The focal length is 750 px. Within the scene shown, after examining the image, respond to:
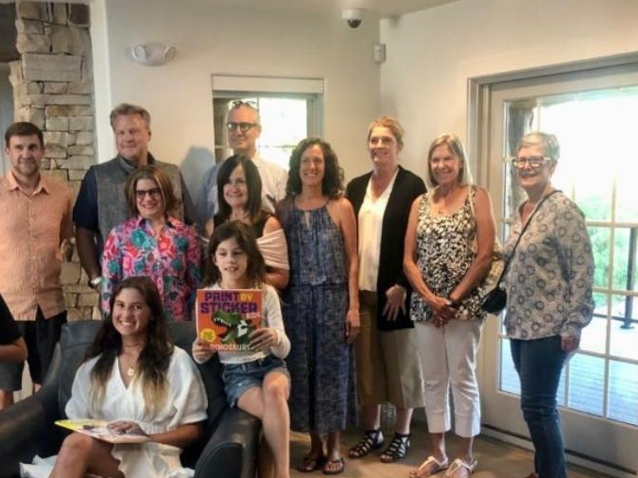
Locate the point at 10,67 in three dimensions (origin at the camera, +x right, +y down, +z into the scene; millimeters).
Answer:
(-1612, -897, 3828)

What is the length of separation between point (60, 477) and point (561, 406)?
8.48 ft

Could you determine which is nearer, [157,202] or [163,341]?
[163,341]

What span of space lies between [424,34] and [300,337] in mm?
1883

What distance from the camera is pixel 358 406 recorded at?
3.61 m

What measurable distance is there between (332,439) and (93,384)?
1389mm

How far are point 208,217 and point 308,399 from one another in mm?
978

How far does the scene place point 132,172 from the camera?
3.18 m

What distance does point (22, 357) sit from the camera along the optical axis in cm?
255

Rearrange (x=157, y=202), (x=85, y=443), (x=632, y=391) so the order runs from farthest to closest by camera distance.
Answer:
(x=632, y=391) > (x=157, y=202) > (x=85, y=443)

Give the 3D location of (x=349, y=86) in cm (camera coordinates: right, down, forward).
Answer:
(17, -88, 438)

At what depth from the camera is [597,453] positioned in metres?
3.61

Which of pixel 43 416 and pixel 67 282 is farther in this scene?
pixel 67 282

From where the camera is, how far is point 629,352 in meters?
3.55

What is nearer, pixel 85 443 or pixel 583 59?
pixel 85 443

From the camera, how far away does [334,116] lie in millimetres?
4336

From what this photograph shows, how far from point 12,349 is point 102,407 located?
0.37 metres

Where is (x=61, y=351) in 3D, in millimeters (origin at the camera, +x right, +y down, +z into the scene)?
(-971, 426, 2756)

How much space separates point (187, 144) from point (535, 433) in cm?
215

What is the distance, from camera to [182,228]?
310 cm

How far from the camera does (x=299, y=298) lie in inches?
133

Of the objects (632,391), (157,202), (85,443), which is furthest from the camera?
(632,391)

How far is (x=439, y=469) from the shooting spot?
3.53 m
